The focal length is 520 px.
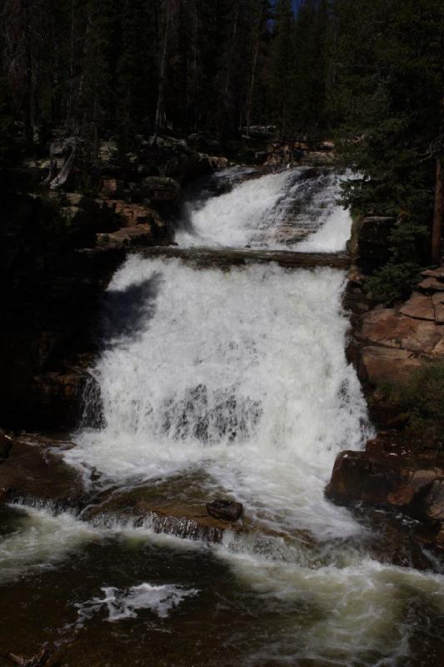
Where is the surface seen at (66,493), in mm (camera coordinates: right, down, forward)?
(-3277, 3374, 10891)

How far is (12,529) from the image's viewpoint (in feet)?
32.6

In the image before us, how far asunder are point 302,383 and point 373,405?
2.12m

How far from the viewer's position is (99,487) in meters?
11.2

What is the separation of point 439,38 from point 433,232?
5.30m

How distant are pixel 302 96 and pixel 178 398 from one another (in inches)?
1595

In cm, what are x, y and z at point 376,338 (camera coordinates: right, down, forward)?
(420, 12, 1411)

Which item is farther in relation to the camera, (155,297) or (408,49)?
(155,297)

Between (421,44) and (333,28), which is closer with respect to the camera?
(421,44)

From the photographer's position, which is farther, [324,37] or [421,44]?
[324,37]

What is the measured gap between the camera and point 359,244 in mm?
16203

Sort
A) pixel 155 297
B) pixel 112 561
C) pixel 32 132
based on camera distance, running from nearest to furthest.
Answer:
1. pixel 112 561
2. pixel 155 297
3. pixel 32 132

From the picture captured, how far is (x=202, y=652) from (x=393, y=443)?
685cm

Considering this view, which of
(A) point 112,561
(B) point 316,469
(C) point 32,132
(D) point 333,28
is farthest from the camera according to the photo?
(D) point 333,28

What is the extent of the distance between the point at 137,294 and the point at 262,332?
5.10m

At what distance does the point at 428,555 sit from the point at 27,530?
7.48 meters

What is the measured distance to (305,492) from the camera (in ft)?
37.1

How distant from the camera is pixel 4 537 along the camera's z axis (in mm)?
9656

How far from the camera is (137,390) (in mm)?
14867

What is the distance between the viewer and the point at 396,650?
718cm

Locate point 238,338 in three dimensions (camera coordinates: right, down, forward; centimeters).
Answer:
(51, 17, 1592)

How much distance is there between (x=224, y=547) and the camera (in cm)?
961

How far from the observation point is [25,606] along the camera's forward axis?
7652mm
